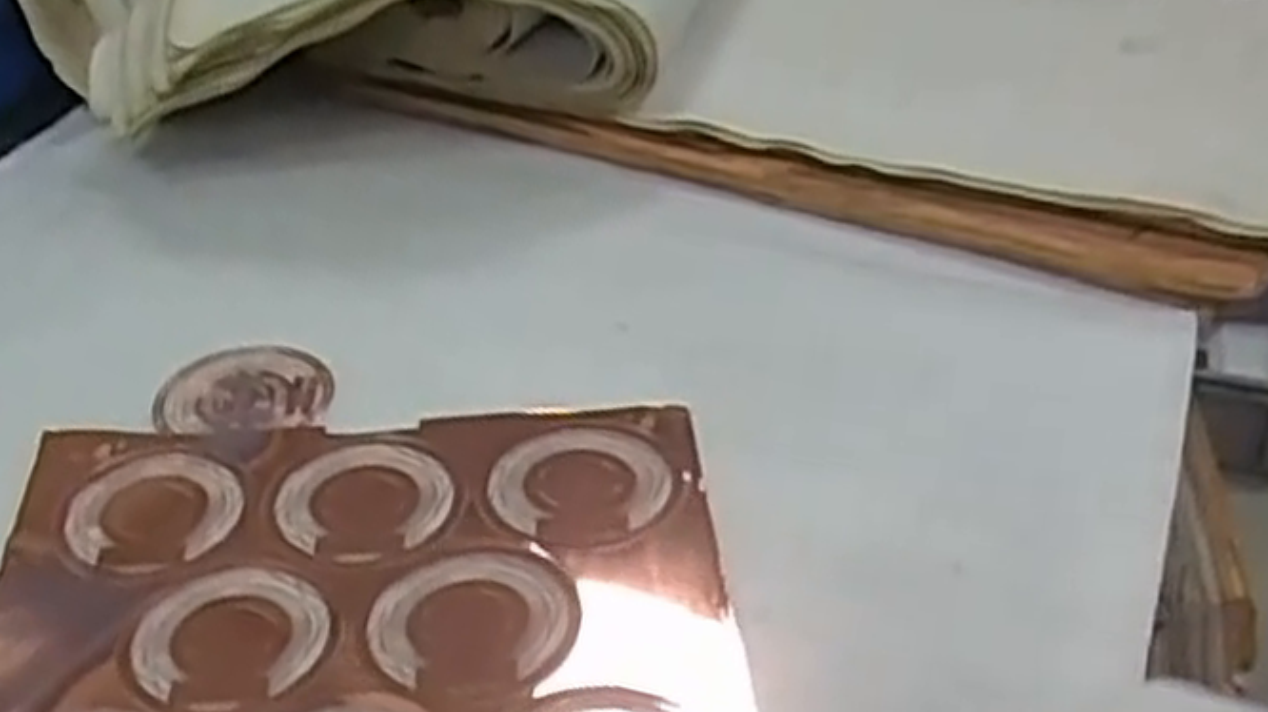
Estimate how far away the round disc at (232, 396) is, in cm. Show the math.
Endpoints: (152, 404), (335, 387)
Actual span ≈ 6.4 cm
Apparent span = √((335 − 152)² + (404 − 387)²) = 184 px
Focal length ≈ 1430 px
Distance from the camera = focal length × actual span / apparent span = 1430 × 6.4 / 184 = 49.7 cm
